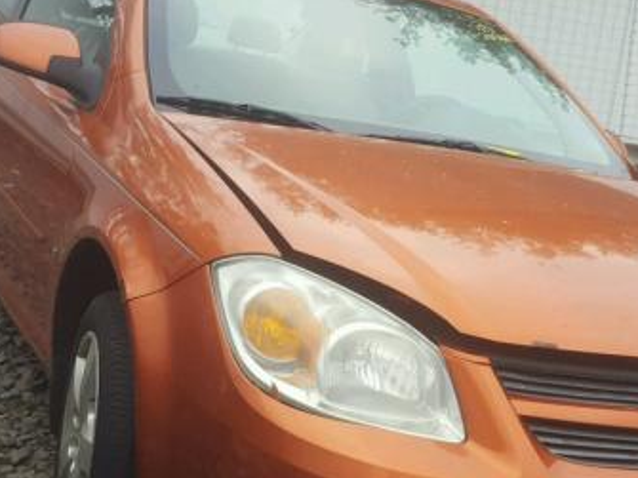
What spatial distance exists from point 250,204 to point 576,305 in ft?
2.14

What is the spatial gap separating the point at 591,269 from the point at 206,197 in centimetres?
78

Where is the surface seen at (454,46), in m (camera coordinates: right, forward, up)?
(0.42, 3.53, 0.59)

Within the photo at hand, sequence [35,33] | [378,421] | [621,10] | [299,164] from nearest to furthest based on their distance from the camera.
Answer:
[378,421]
[299,164]
[35,33]
[621,10]

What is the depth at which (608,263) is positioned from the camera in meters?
2.27

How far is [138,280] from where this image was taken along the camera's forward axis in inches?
90.1

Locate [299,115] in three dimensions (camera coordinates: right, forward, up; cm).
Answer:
(-5, 290, 31)

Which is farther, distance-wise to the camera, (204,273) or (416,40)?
(416,40)

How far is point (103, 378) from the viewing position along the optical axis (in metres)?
2.30

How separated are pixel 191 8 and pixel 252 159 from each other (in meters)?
0.82

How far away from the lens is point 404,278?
2.04m

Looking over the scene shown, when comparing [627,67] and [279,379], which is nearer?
[279,379]

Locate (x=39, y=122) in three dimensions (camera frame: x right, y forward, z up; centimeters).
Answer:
(-76, 320, 31)

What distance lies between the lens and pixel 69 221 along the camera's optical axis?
2.77 m

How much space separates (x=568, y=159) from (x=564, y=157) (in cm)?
1

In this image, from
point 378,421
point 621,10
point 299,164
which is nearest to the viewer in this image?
point 378,421

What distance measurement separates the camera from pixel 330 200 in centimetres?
229

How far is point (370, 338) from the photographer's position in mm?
1990

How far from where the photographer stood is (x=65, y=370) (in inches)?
109

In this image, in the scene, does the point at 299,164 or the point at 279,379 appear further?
the point at 299,164

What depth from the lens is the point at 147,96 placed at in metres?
2.76

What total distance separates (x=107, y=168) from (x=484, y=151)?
3.37ft

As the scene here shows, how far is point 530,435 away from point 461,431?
0.12 m
